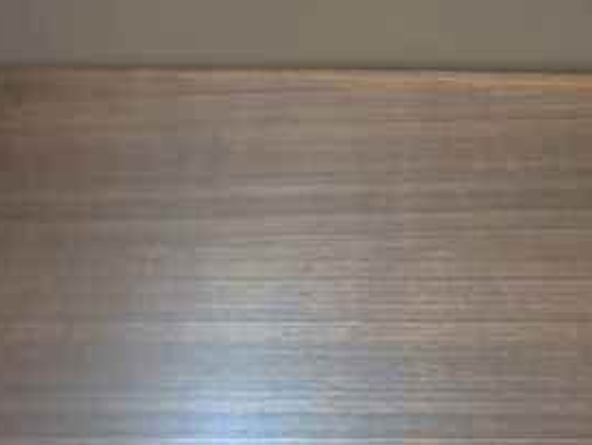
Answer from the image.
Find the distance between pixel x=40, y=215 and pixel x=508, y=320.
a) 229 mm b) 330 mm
b
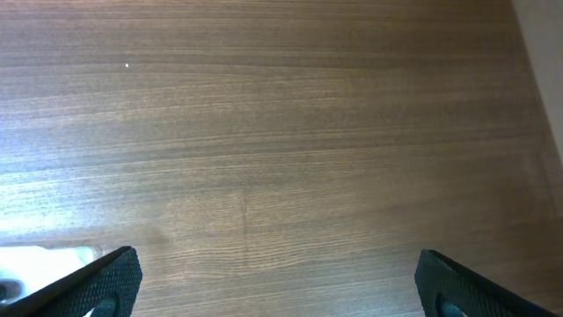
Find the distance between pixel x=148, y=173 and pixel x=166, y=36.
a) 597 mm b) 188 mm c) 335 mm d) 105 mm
b
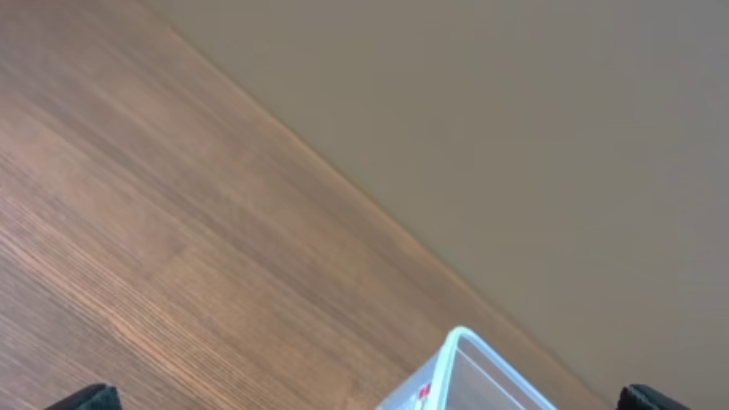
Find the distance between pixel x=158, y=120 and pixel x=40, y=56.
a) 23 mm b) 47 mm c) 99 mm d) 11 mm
c
